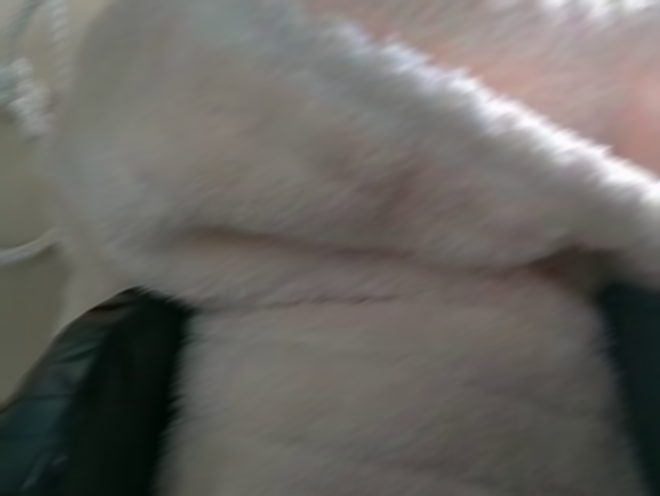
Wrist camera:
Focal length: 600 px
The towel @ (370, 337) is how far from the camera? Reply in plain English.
Its depth is about 2.9 inches.
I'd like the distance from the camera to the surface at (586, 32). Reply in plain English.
Roughly 2.6 inches from the viewpoint.
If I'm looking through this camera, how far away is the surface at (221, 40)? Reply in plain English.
Somewhere near 2.7 inches.
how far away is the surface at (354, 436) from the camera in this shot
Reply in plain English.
Somewhere near 2.8 inches.
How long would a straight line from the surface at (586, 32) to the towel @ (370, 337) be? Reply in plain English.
Roughly 1.7 inches in a straight line.
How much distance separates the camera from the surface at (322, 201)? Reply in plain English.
Estimated at 2.8 inches.
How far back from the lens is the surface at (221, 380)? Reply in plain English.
It's roughly 3.2 inches from the lens.
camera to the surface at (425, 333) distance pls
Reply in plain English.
The camera is 2.9 inches from the surface at (425, 333).
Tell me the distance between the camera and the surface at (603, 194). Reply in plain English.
Roughly 2.6 inches.
